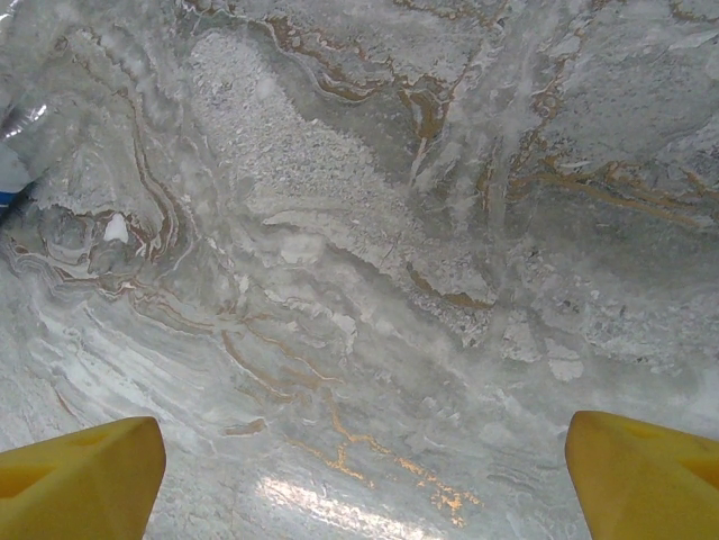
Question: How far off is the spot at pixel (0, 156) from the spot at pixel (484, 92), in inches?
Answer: 12.8 in

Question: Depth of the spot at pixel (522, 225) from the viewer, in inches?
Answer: 6.9 in

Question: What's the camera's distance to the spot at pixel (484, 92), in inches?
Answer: 7.4 in

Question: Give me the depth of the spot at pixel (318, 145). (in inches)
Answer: 8.5 in

